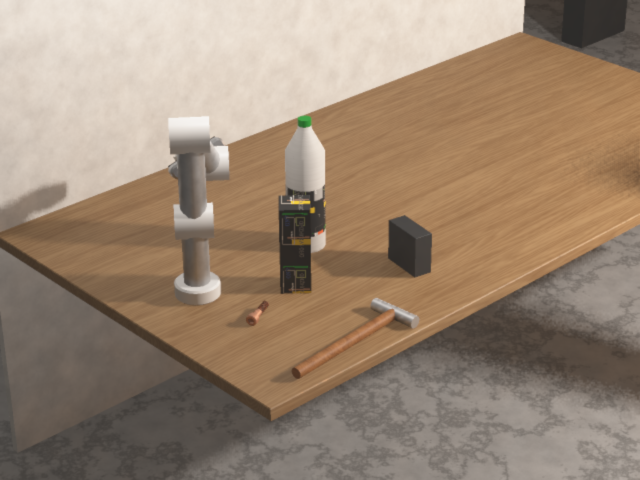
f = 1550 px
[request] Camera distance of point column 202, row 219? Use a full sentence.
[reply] The distance from the camera to point column 202, row 219 comes out to 320 cm.
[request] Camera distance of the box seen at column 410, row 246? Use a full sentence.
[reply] The distance from the camera to the box seen at column 410, row 246 comes out to 335 cm.
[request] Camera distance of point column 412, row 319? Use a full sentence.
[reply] The distance from the camera to point column 412, row 319 comes out to 318 cm.
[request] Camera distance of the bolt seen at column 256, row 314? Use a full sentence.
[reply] The distance from the camera to the bolt seen at column 256, row 314 comes out to 320 cm.
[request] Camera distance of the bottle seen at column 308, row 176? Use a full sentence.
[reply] The distance from the camera to the bottle seen at column 308, row 176 comes out to 338 cm.
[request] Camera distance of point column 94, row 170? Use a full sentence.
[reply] The distance from the camera to point column 94, row 170 comes out to 370 cm.
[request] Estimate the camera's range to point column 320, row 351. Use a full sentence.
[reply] The camera depth at point column 320, row 351 is 307 cm.
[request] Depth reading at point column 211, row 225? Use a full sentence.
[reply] Point column 211, row 225 lies at roughly 320 cm from the camera.
